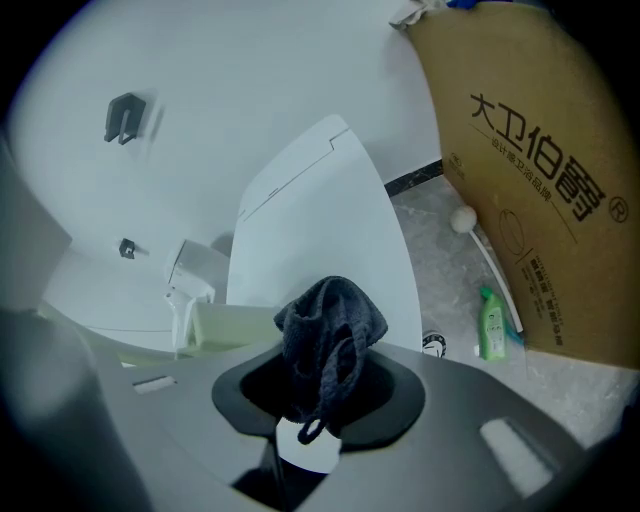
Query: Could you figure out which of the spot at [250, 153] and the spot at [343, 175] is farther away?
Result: the spot at [250, 153]
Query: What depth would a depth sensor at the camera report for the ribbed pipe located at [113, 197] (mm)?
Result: ribbed pipe not found
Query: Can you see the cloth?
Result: yes
